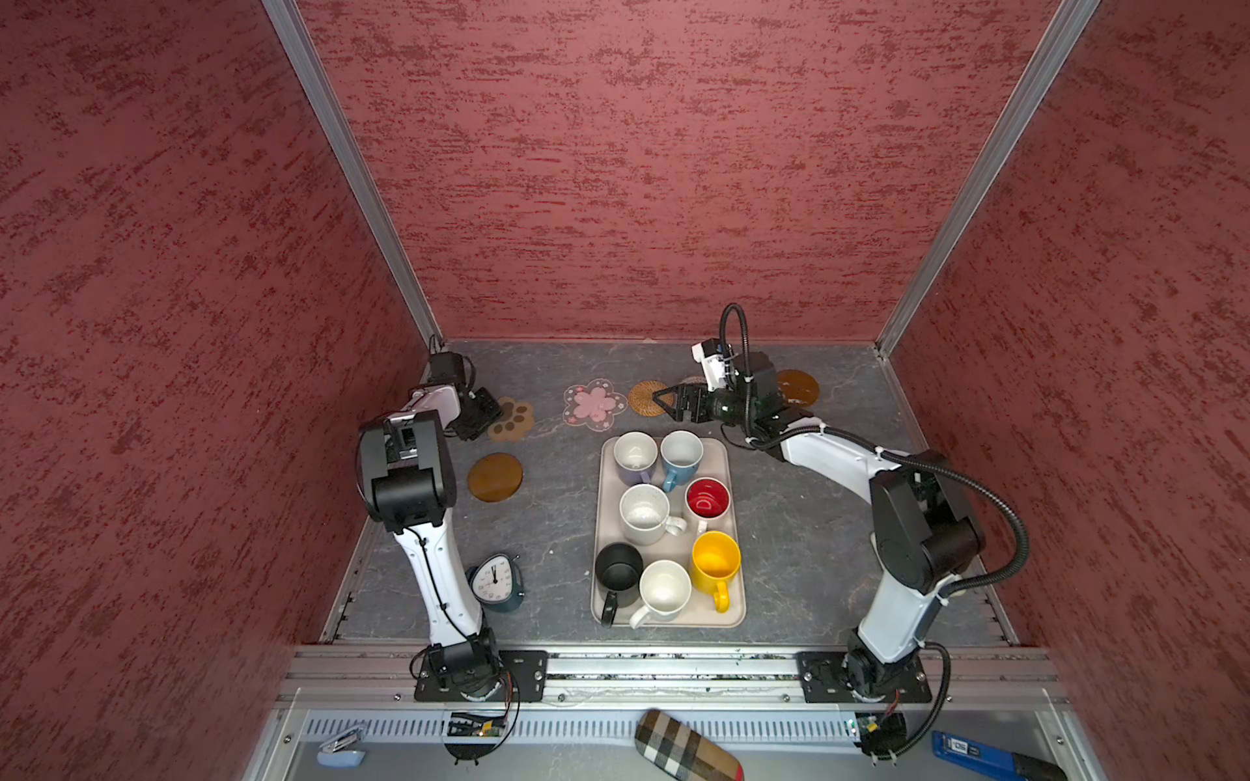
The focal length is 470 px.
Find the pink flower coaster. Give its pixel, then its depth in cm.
(594, 405), 111.3 cm
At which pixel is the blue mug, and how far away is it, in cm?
(682, 452), 95.7 cm
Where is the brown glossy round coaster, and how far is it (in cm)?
(797, 386), 113.6 cm
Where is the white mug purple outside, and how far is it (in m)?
(635, 453), 0.989 m
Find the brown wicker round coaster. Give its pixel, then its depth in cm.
(641, 399), 111.4 cm
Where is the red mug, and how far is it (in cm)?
(708, 498), 93.4 cm
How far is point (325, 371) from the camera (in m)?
0.85
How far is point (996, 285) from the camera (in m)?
0.89
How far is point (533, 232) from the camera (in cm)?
101.9
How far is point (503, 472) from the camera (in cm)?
100.6
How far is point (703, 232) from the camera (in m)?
1.01
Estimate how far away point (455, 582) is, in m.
0.63
